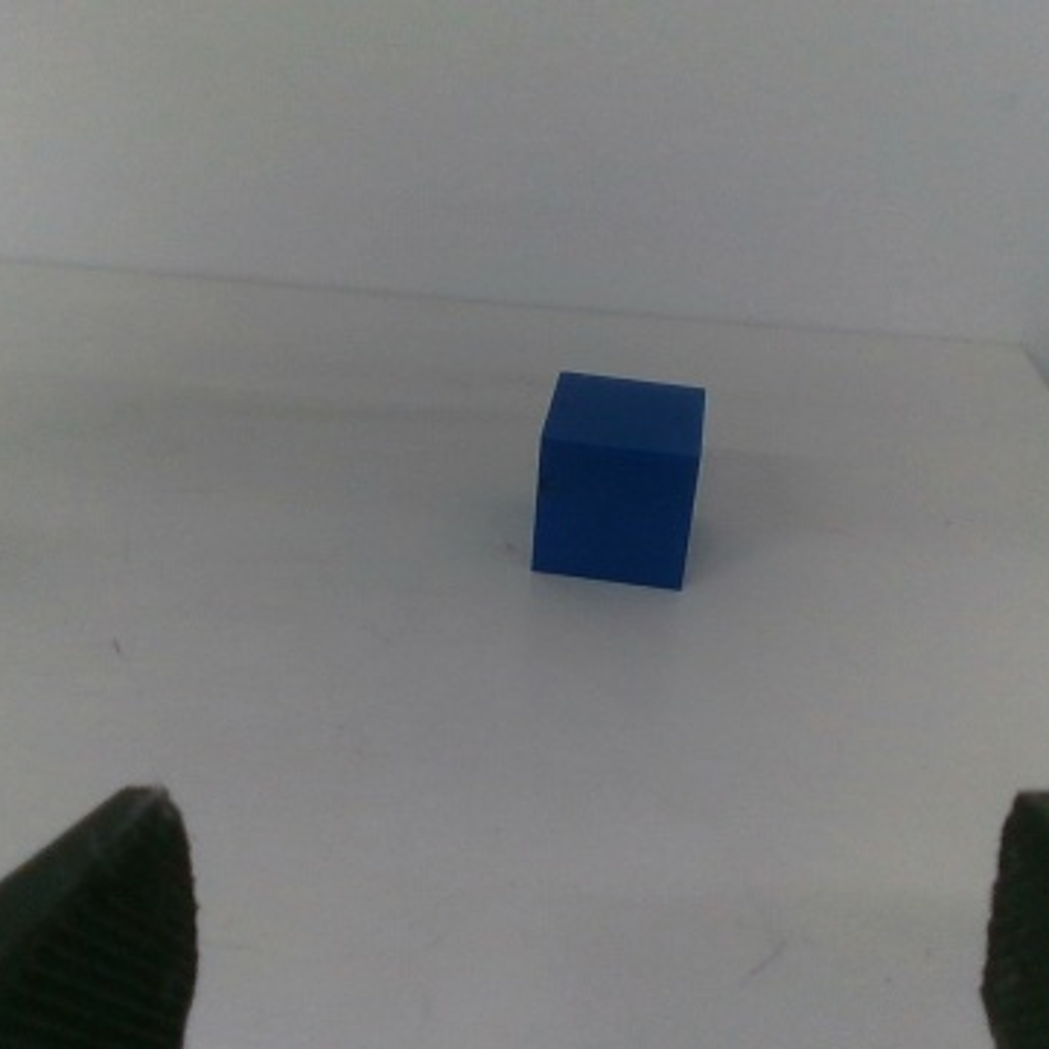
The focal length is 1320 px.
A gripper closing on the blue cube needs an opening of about 5.1 centimetres.
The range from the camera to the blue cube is 42.1 centimetres.
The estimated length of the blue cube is 7.2 centimetres.
